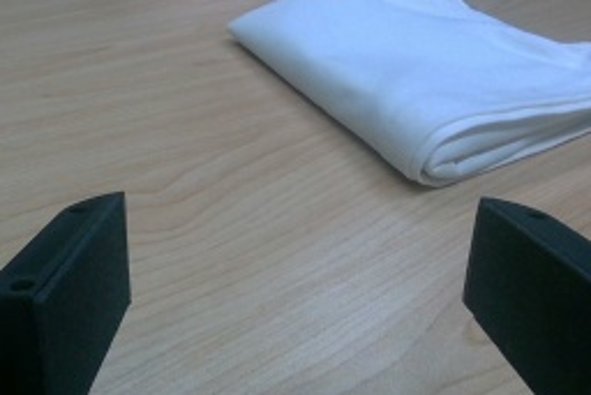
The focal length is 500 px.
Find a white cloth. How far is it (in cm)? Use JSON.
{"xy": [458, 91], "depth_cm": 22.4}
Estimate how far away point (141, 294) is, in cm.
16.4
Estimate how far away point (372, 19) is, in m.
0.299
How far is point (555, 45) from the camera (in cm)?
27.9
